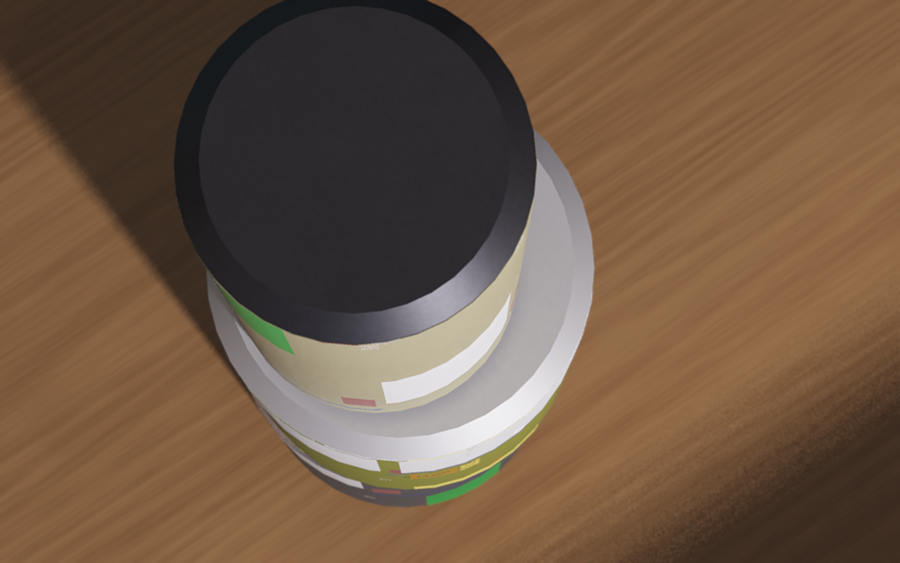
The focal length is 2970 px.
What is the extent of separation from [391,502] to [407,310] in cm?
32.9

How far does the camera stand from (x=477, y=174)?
0.430m

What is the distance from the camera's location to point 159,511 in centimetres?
77.7

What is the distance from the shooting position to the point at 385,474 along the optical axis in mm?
612

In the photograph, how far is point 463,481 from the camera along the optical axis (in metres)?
0.714

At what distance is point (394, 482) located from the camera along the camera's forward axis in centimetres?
63.8

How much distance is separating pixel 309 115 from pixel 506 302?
79 millimetres

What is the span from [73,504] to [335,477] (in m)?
0.110

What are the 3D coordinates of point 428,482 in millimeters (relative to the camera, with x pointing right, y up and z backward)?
(-5, -43, -642)

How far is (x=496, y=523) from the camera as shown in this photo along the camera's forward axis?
777 mm

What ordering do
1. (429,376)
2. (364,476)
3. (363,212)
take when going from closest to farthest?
(363,212) → (429,376) → (364,476)

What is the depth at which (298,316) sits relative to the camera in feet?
1.407

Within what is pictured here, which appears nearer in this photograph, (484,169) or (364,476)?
(484,169)

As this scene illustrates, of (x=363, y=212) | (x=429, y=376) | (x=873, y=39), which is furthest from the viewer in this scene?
(x=873, y=39)

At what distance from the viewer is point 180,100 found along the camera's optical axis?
791mm

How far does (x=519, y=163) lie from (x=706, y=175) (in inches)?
14.24

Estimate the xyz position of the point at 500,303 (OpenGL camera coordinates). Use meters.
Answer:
(0.008, -0.004, -0.483)

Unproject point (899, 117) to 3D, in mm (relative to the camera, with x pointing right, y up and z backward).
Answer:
(119, 43, -790)

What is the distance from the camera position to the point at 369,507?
0.777 metres

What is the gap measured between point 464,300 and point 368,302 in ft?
0.047

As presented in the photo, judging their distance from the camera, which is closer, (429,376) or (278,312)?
(278,312)

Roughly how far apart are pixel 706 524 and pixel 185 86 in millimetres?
180

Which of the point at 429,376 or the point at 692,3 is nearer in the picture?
the point at 429,376
